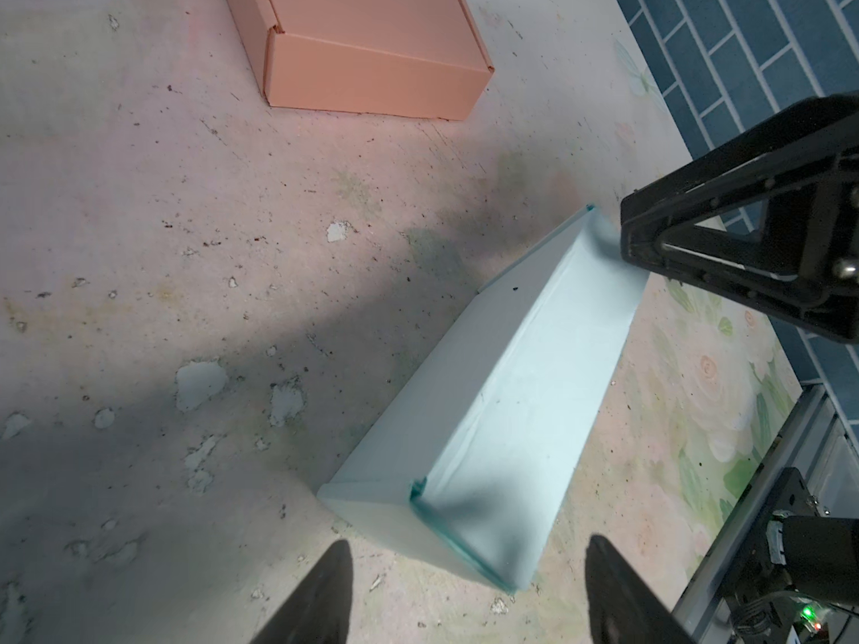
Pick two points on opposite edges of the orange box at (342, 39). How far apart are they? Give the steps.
Actual size ~ 15.5 cm
Edges: (241, 39), (481, 39)
Apparent size = 481 - 241 = 240 px
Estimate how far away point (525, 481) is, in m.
0.115
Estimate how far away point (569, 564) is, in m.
0.242
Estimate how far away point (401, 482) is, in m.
0.110
